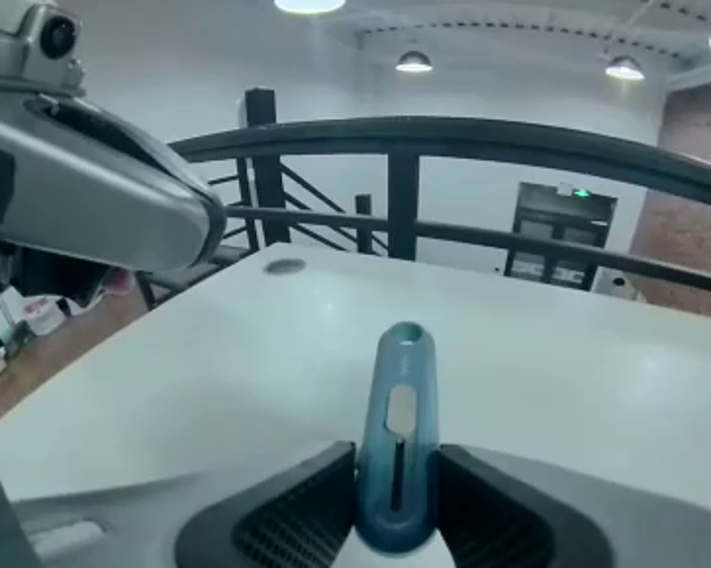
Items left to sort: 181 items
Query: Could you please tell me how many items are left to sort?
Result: There are 181 items left to sort.
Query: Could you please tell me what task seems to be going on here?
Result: A gripper appears to be picking up or placing a handheld item at a white table.
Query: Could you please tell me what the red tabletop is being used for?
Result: The tabletop is actually white rather than red, and an object is being held over it by a gripper.
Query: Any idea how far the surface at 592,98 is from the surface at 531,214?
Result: Best guess: 2.36 m.
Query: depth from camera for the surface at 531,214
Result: Estimated at 5.03 m.
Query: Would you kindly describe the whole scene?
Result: A gripper with dark, textured fingers holds a blue utility cutter with a light slider over a mostly bare white table. Part of a grey robotic device is visible at the upper left. Behind the table are a dark metal railing, white walls, hanging lamps and a dark doorway with a green sign above it.
